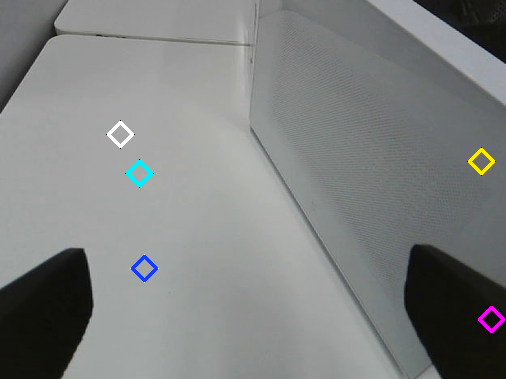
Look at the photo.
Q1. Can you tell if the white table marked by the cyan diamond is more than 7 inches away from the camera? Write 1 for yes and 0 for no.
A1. 1

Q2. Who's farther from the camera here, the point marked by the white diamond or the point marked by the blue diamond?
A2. the point marked by the white diamond

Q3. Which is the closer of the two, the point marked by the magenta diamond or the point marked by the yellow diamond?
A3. the point marked by the magenta diamond

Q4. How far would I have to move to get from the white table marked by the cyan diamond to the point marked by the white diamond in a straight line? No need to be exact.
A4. approx. 2 inches

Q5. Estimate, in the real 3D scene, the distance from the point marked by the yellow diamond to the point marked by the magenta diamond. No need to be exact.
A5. approx. 4 inches

